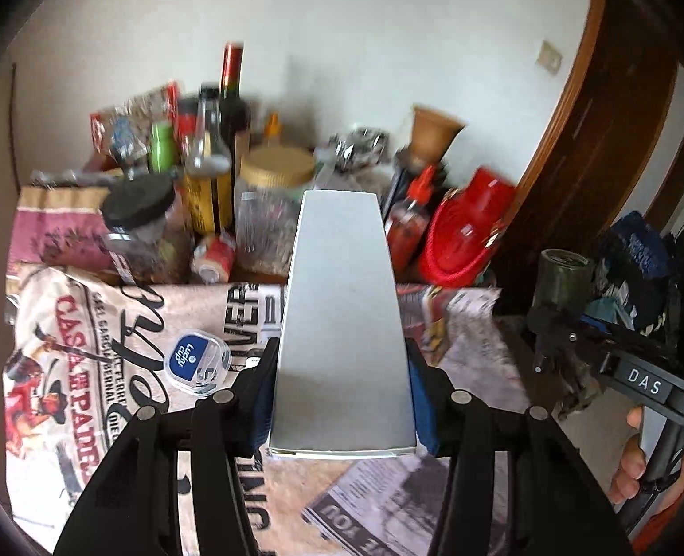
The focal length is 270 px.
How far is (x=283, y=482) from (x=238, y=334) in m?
0.17

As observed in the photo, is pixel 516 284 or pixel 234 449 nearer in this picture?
pixel 234 449

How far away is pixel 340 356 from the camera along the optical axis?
9.9 centimetres

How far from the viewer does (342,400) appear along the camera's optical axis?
89 millimetres

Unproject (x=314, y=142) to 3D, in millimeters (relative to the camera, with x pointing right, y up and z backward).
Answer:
(-57, 283, -519)

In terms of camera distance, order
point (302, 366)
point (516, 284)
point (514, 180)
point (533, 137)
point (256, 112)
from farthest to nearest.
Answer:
point (516, 284) > point (514, 180) > point (533, 137) > point (256, 112) > point (302, 366)

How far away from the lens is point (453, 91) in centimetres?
45.4

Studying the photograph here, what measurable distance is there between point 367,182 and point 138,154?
470mm

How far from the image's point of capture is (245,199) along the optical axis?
0.896ft

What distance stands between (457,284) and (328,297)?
295 mm

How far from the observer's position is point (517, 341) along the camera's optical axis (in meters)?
0.71

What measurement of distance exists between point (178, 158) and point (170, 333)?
0.908 ft

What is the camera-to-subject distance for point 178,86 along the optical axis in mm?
355

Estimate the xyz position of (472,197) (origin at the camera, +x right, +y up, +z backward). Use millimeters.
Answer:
(167, 103, -309)

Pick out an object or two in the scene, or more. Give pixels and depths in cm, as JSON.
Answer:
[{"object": "tabletop", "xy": [297, 491], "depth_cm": 19.2}, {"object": "flat grey-white cardboard box", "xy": [342, 319], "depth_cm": 11.0}, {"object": "blue label", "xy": [195, 361], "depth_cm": 25.5}, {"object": "green bottle", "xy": [163, 148], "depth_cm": 32.5}]

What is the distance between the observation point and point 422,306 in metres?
0.37

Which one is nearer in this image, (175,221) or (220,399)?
(220,399)

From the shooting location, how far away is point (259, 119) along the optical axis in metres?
0.46
